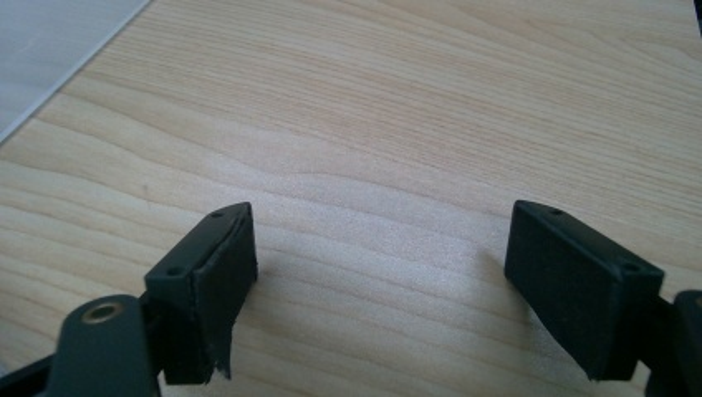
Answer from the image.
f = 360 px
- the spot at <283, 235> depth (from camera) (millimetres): 111
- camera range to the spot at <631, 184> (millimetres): 119
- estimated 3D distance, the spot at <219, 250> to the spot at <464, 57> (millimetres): 129
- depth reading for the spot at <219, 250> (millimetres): 69
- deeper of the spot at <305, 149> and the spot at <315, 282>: spot at <305, 149>
